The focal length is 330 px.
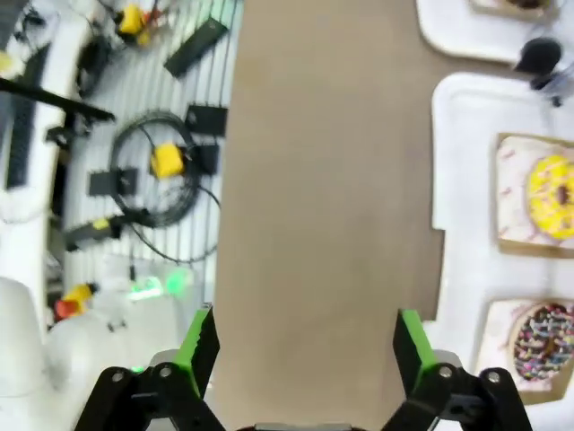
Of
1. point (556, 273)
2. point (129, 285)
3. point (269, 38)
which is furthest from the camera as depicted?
point (129, 285)

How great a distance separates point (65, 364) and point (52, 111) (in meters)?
0.64

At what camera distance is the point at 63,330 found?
0.36 metres

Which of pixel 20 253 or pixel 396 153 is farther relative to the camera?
pixel 20 253

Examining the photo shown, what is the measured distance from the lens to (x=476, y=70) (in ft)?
1.08

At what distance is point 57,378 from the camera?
31.1cm

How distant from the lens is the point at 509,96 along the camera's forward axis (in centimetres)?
30.5

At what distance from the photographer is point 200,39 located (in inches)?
23.10

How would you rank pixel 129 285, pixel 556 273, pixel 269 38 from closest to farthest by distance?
pixel 556 273, pixel 269 38, pixel 129 285

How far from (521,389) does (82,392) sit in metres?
0.57

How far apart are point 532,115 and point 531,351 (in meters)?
0.28

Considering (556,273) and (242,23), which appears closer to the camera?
(556,273)

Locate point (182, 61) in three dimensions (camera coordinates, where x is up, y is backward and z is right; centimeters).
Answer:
(33.3, -59.3, -22.6)

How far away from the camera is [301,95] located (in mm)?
386

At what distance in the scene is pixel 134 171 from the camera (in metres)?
0.61

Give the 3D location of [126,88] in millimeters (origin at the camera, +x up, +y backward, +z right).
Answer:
(307, -638, -380)

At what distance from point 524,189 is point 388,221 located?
171 millimetres

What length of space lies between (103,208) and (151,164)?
0.17 m

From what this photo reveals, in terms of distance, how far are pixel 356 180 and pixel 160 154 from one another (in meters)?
0.38

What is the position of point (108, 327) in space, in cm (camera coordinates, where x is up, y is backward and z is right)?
(-15.7, -41.7, -27.5)

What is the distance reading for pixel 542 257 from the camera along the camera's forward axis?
0.947 ft

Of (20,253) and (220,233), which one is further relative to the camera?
(20,253)

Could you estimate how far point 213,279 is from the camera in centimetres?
56.7
